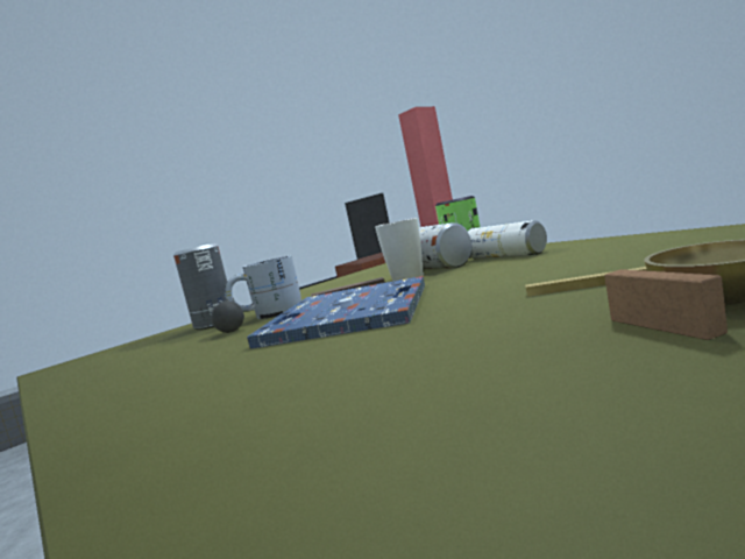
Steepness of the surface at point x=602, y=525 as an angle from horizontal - 0 degrees
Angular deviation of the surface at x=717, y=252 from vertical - 15 degrees
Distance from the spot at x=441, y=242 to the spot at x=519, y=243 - 0.12 m
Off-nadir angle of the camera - 82 degrees
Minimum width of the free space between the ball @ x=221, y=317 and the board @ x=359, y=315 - 0.06 m
